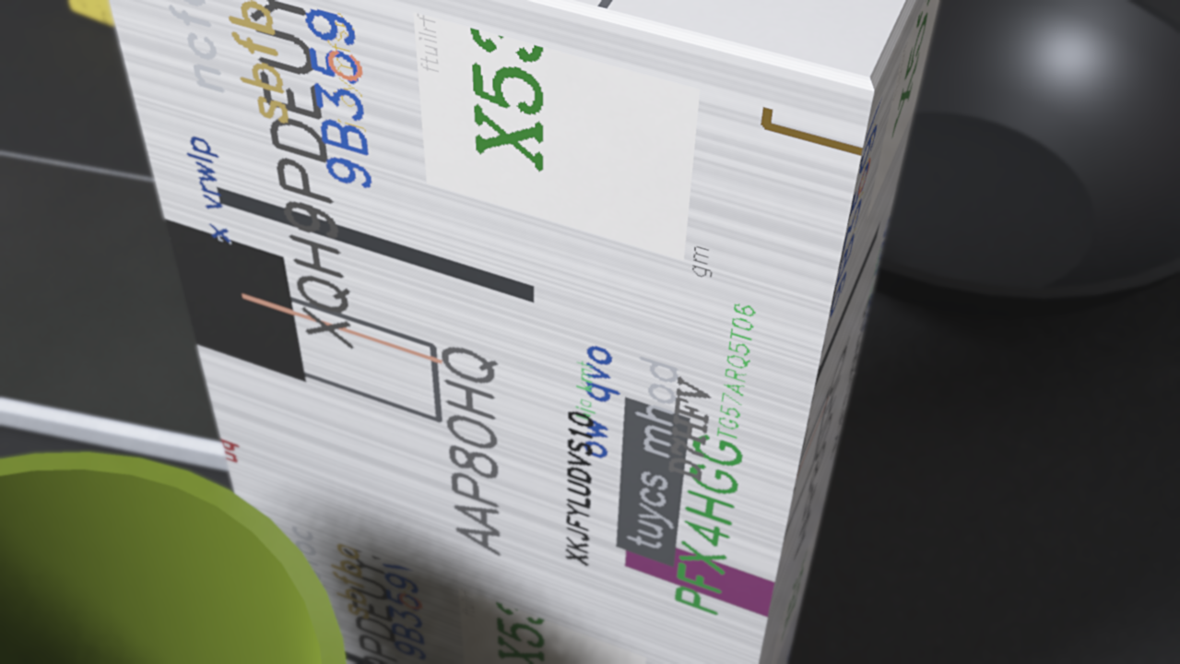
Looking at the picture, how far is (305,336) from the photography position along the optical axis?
0.20 m

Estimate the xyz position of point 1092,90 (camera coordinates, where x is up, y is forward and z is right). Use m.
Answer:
(0.062, 0.384, 0.130)

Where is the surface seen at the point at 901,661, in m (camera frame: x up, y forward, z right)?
(-0.063, 0.286, 0.060)

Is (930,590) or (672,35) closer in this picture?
(672,35)

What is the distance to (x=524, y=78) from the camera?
15.6cm

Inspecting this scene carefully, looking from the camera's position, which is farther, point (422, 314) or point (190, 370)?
point (190, 370)

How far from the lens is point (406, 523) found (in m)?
0.23

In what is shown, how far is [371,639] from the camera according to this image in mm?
260

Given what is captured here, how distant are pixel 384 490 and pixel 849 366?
0.07 meters

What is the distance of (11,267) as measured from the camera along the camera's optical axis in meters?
0.34

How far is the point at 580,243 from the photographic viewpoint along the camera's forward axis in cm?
17.0

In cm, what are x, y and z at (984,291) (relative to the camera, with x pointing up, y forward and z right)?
(0.8, 30.6, 8.1)

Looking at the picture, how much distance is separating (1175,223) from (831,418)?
176 mm

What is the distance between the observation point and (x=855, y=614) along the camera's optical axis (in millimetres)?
293

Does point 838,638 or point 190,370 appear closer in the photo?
point 838,638

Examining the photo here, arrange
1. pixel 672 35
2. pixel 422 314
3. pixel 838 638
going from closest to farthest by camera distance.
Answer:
pixel 672 35 → pixel 422 314 → pixel 838 638

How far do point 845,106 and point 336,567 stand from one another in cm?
13.8

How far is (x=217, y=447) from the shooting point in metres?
0.31

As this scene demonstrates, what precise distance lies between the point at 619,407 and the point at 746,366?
0.83 inches

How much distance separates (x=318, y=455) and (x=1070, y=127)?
0.790 ft

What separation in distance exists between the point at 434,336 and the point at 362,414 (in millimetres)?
25

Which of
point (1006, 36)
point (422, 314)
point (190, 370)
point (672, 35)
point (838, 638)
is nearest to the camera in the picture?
point (672, 35)

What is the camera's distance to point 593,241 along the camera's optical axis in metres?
0.17
